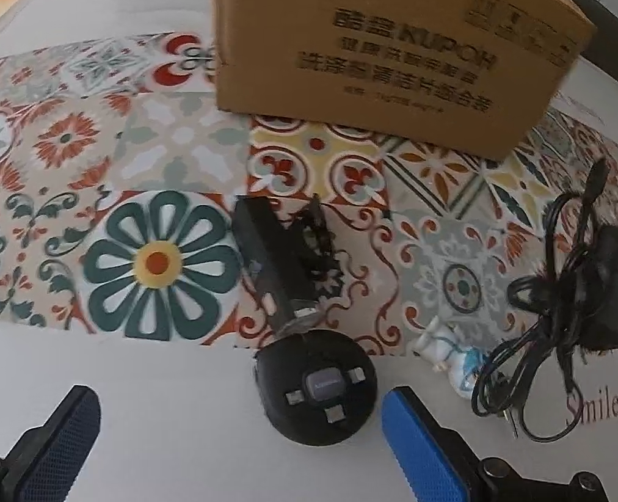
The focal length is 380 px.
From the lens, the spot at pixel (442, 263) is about 0.227 m away.
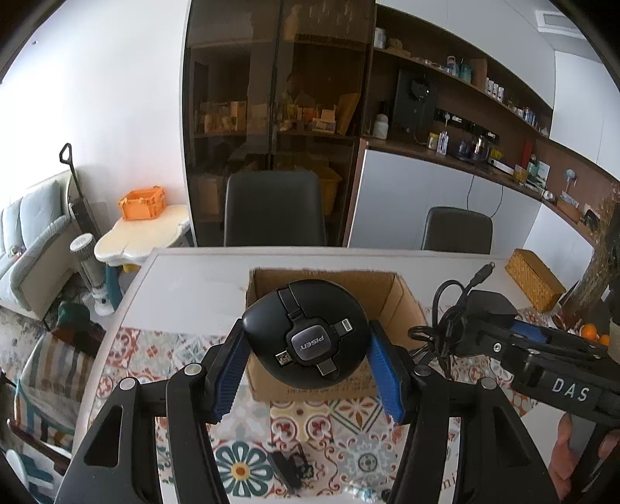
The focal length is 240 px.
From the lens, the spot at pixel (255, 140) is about 1.006 m away.
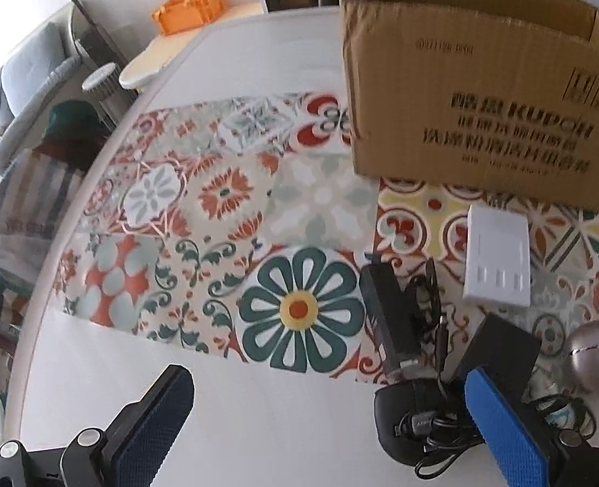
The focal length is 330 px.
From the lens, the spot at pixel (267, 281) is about 0.245 m away.
